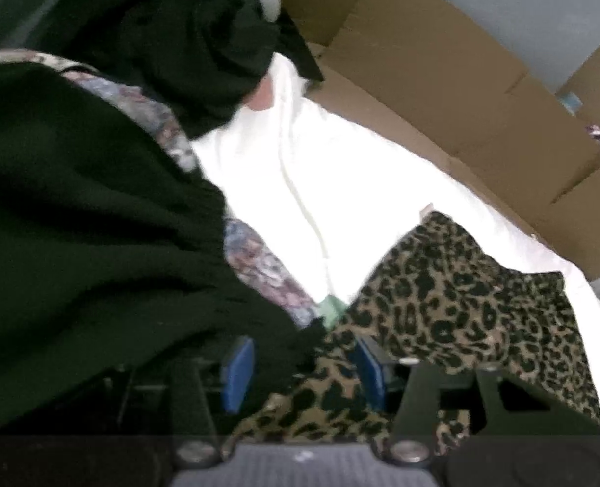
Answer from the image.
### Estimate depth: the dark green garment at pixel (62,217).
A. 2.8 in
B. 1.3 in
C. 6.0 in
C

### What's the range from the camera to the cardboard boxes at pixel (479,110)?
A. 6.4 in
B. 3.7 in
C. 11.1 in
D. 19.2 in
D

### Say the depth of pixel (38,261).
A. 5.1 in
B. 10.7 in
C. 15.5 in
D. 7.4 in
A

### What's the range from the camera to pixel (312,311)?
A. 10.3 in
B. 4.7 in
C. 22.4 in
D. 2.2 in
A

